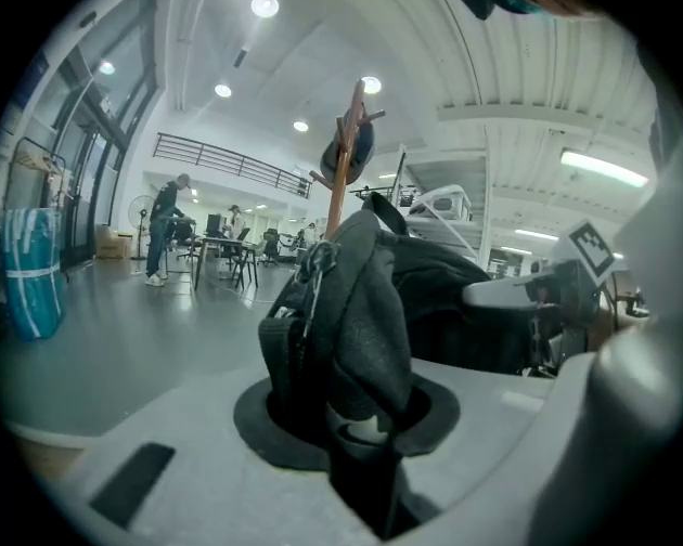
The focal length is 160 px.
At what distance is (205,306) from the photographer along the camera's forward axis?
5.205 feet

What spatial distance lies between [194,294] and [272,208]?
4.456m

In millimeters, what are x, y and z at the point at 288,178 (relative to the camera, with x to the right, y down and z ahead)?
(-1987, -3572, 5480)

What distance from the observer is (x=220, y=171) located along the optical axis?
385.3cm

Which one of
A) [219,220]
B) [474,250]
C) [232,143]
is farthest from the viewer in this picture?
[232,143]

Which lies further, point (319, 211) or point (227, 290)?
point (319, 211)

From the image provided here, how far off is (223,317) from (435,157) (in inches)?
90.78

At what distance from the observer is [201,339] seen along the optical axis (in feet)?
3.488

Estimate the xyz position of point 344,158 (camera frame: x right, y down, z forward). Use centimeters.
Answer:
(0.7, -30.1, 37.7)

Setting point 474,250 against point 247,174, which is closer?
point 474,250

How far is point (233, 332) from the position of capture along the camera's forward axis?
130.1 cm

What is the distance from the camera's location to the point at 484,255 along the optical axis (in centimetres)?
67.2

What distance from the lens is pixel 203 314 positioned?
1.416m

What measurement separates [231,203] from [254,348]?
5.124m

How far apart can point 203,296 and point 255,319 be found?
3.164ft

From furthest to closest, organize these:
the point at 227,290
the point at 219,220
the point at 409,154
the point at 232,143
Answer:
1. the point at 232,143
2. the point at 219,220
3. the point at 227,290
4. the point at 409,154

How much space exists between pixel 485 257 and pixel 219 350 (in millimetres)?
1840

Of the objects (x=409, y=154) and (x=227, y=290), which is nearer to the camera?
(x=409, y=154)

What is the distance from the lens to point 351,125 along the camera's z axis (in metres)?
0.364

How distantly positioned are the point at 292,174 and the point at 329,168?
252.21 inches

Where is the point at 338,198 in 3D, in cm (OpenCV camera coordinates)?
(-0.7, -19.1, 39.7)

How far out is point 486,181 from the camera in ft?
2.719

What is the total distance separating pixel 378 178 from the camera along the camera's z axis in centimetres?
643.8
